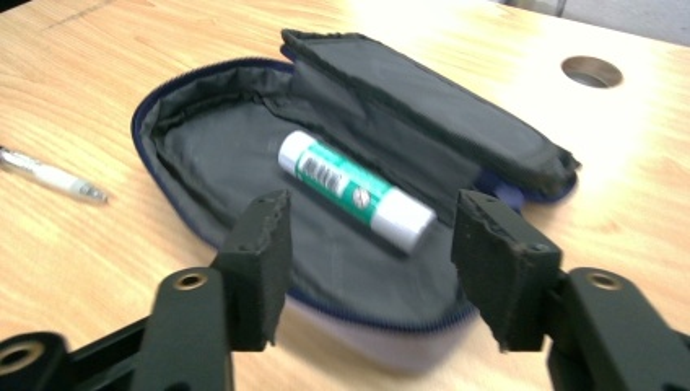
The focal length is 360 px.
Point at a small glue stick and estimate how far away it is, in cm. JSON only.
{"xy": [399, 217], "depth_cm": 17.8}
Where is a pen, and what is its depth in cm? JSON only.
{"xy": [46, 175], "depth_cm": 22.6}
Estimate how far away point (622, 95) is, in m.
0.28
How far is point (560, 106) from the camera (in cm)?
27.6
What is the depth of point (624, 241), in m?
0.20
